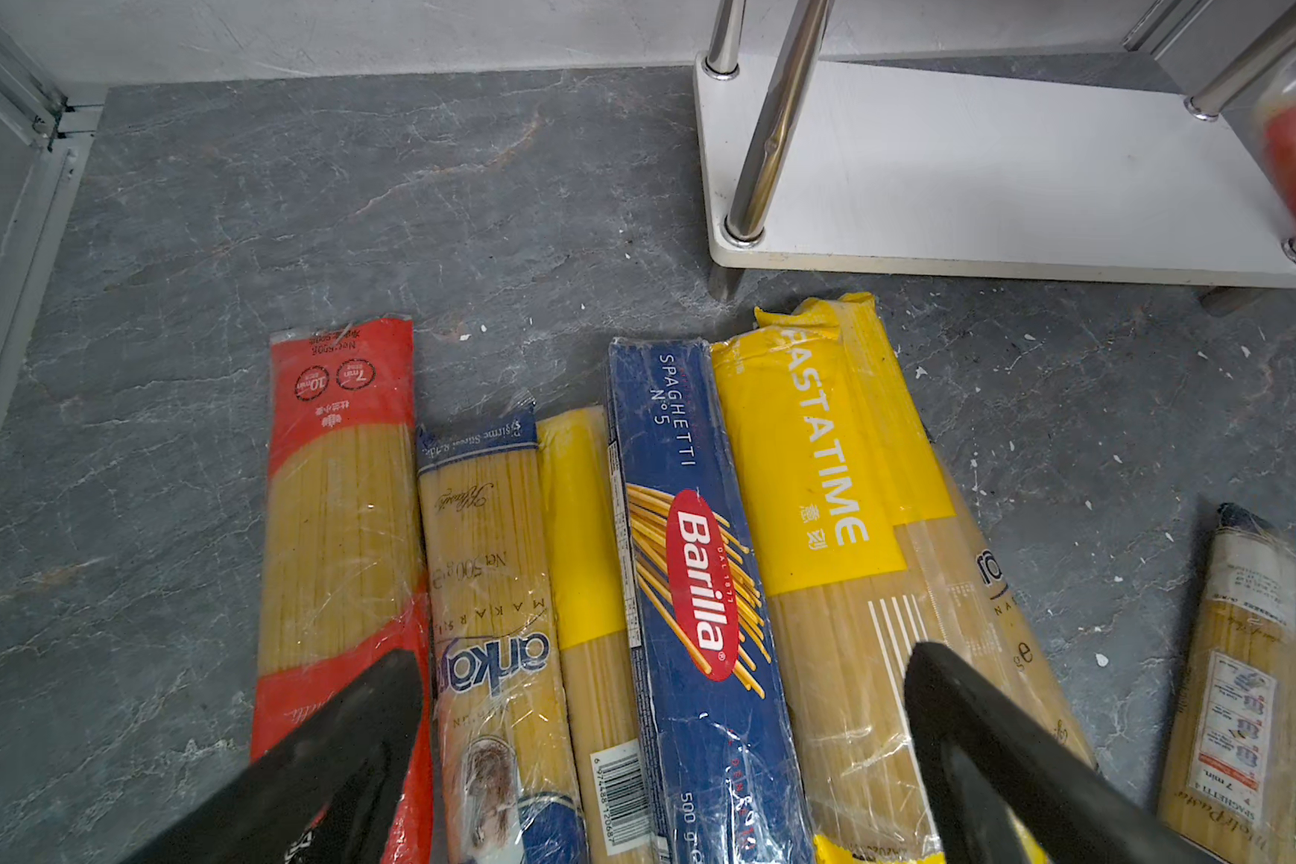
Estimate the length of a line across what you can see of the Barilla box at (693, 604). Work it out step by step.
True size ≈ 6.9 cm
Opposite edges: (627, 616), (762, 593)
Size in the image = √((762 − 627)² + (616 − 593)²) = 137 px
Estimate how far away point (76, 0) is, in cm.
38.7
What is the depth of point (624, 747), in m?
0.243
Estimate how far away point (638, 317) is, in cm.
38.1
